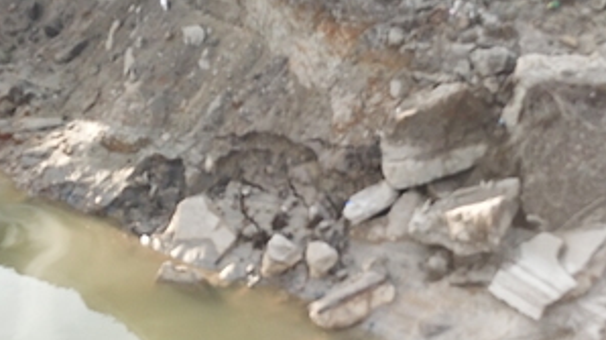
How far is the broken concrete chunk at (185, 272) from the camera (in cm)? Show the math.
Edges: (157, 270), (208, 280)
Real size: about 37.3 cm
Size in pixels = sqrt((208 - 157)^2 + (280 - 270)^2) = 52 px
Focal length: about 1130 px
Depth = focal length * real size / size in pixels = 1130 * 37.3 / 52 = 810.6 cm
